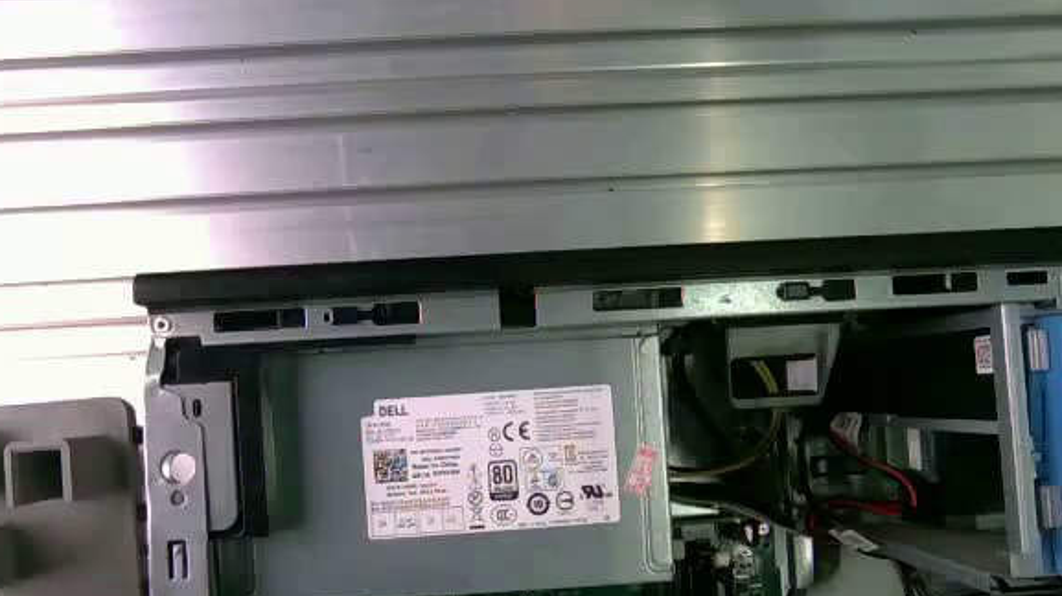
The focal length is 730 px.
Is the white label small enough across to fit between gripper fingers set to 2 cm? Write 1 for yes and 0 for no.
0
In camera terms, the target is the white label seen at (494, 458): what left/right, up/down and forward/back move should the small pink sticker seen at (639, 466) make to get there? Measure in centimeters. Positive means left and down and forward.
+4.5, -0.2, -0.1
